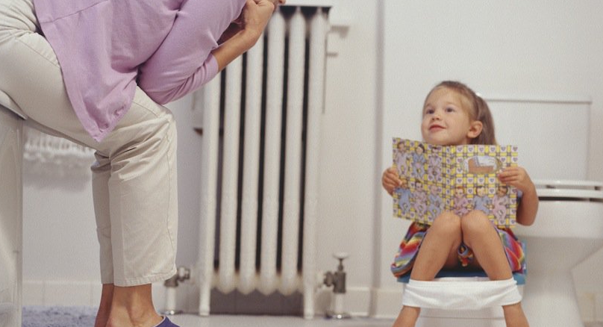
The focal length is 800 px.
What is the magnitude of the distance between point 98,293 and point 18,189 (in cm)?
109

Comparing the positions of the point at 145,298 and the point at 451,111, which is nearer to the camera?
the point at 145,298

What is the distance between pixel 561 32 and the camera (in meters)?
2.43

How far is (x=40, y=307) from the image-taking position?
216 cm

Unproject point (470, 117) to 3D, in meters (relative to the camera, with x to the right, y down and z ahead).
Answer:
(0.39, -0.11, 1.87)

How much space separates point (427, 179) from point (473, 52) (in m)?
0.77

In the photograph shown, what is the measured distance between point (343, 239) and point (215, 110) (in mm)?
551

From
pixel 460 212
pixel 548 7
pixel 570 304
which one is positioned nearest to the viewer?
pixel 460 212

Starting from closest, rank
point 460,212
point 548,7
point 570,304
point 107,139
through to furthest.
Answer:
point 107,139
point 460,212
point 570,304
point 548,7

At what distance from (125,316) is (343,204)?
1137mm

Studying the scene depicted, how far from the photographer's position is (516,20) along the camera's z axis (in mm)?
2417

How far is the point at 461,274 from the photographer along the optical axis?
172cm

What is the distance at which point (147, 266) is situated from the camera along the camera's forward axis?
1321mm

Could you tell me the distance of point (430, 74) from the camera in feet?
7.81

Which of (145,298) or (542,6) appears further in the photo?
(542,6)

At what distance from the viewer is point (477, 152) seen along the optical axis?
1746 mm

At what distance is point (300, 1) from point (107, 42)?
39.3 inches

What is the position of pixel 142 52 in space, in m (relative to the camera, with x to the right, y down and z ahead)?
(-0.26, -0.19, 1.33)

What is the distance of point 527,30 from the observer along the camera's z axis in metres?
2.42

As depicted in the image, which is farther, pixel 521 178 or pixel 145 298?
pixel 521 178

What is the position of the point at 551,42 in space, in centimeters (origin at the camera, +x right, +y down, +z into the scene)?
(75, -36, 243)

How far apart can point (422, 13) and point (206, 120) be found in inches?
28.7

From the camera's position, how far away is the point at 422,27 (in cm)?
239
